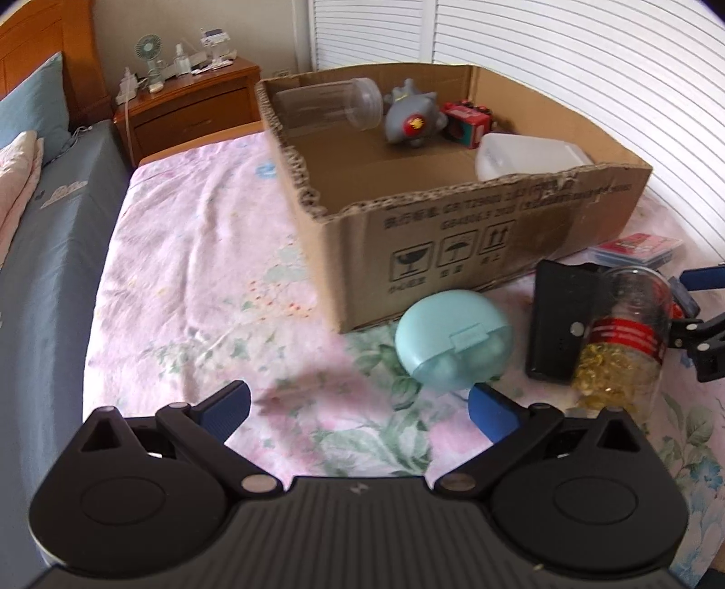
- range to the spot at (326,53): 1062mm
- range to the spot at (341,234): 116mm
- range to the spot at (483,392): 124mm
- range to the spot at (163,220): 242mm
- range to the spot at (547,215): 154mm
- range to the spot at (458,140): 277mm
